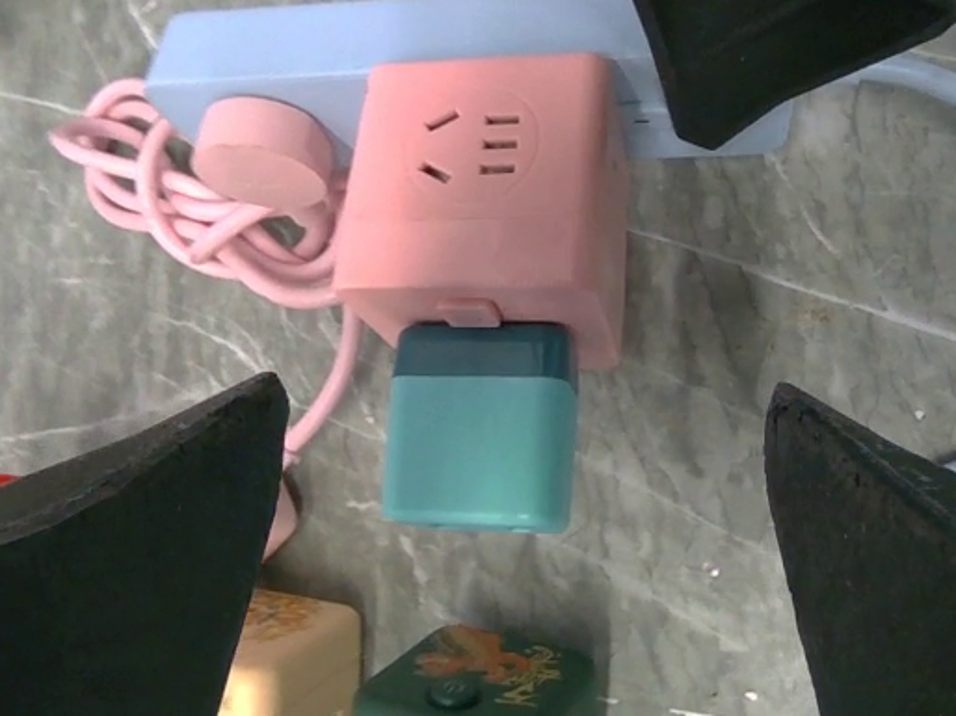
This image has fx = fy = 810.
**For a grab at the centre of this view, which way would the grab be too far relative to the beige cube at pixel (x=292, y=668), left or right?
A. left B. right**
B.

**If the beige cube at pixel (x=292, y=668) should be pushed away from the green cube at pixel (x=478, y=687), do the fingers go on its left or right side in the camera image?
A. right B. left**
A.

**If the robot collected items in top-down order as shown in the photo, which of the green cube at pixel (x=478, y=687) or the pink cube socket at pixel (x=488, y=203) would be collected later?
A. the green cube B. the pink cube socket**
A.

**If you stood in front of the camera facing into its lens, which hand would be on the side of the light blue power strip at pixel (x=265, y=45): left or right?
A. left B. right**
B.

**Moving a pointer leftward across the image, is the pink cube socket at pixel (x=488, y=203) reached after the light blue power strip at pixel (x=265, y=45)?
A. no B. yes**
A.

